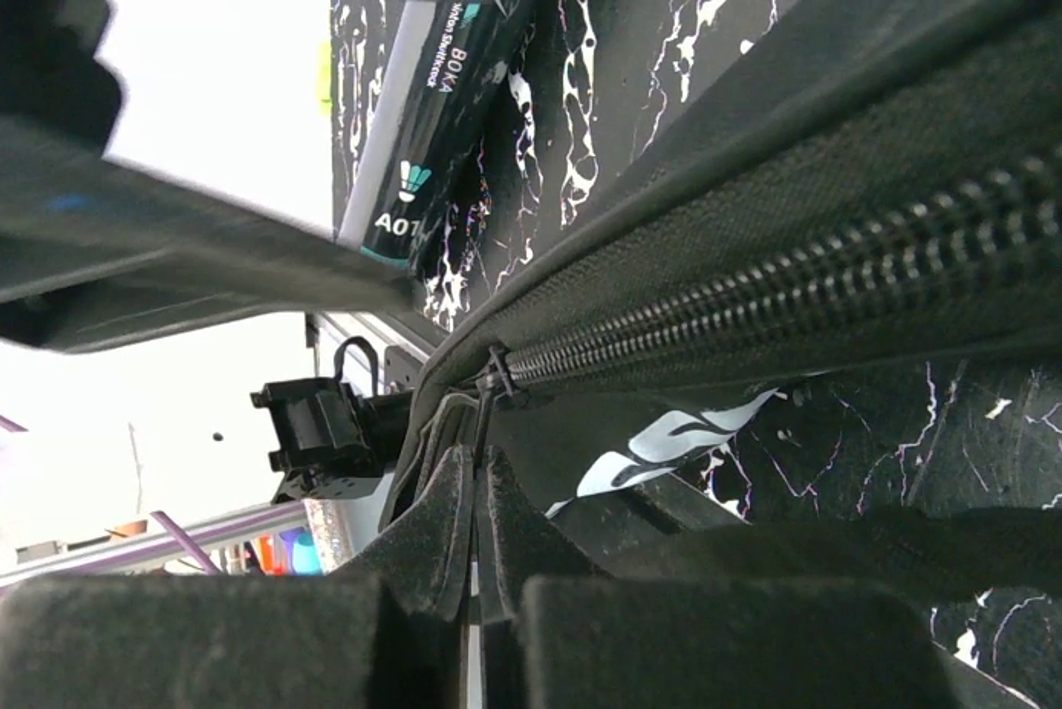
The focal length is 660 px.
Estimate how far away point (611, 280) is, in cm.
10.0
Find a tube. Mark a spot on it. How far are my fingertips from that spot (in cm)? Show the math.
Where the fingertips would meet: at (477, 463), depth ≈ 14.9 cm
Tube: at (458, 39), depth ≈ 35.3 cm
Forward = object depth - fingertip depth = 35.3 - 14.9 = 20.4 cm
Right of the fingertips ≈ -1.2 cm
Down from the fingertips ≈ -20.0 cm
Total distance = √(forward² + right² + down²) = √(20.4² + (-1.2)² + (-20.0)²) = 28.6 cm
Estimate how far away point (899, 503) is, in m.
0.240
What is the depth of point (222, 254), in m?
0.093
